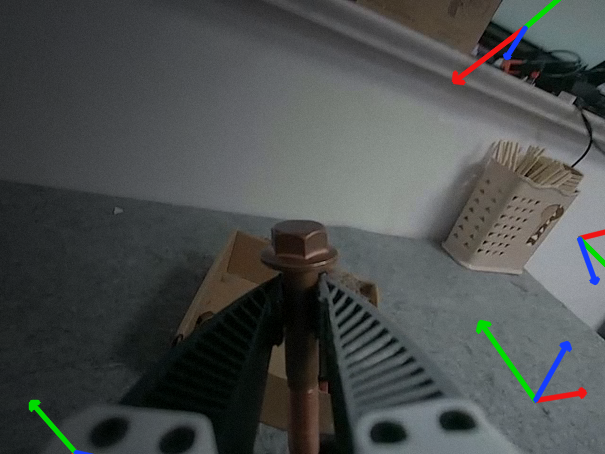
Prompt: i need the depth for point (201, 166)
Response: 0.501 m.

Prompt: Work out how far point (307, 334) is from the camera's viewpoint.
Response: 0.126 m.

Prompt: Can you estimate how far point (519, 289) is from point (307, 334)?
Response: 0.689 m.

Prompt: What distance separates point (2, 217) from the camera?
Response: 0.379 m.

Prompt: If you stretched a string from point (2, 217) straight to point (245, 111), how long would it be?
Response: 0.258 m.

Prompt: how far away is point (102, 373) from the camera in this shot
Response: 0.287 m.

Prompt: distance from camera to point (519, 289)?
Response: 0.710 m.

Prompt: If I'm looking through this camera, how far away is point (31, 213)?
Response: 0.399 m.

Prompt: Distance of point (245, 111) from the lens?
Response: 0.485 m.

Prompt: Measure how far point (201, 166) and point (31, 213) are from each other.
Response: 0.178 m.

